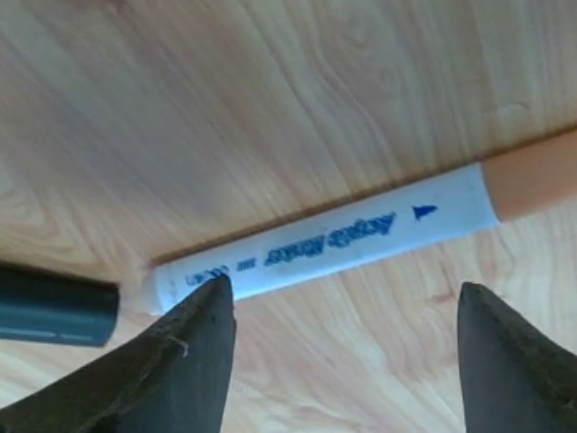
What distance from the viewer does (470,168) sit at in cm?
13.9

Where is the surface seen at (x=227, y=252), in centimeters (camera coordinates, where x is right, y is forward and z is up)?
(-1.4, 17.0, -0.8)

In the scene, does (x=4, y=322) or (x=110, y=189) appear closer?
(x=110, y=189)

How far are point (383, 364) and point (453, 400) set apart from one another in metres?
0.053

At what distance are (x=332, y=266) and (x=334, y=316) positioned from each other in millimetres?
59

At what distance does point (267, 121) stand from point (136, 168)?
0.104ft

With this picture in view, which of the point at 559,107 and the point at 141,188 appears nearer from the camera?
the point at 559,107

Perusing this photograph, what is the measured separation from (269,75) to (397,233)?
4.6cm

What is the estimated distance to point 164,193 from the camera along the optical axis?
15.6 centimetres

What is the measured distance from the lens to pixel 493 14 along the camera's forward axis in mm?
107

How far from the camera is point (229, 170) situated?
14.7 centimetres

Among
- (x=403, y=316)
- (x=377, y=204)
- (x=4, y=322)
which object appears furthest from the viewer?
(x=403, y=316)

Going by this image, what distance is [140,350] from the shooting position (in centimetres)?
10.2

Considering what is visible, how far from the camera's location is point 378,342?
230 millimetres

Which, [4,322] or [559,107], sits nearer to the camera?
[559,107]

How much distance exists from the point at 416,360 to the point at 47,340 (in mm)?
119

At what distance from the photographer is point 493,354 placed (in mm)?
107

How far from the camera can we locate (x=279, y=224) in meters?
0.166

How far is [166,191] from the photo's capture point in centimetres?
15.6

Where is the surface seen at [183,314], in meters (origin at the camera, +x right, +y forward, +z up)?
(-0.017, 0.117, -0.016)

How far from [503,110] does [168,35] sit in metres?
0.059

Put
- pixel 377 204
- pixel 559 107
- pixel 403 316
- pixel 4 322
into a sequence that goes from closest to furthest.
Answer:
1. pixel 559 107
2. pixel 377 204
3. pixel 4 322
4. pixel 403 316

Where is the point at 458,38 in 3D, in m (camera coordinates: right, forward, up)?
(0.027, 0.112, 0.028)
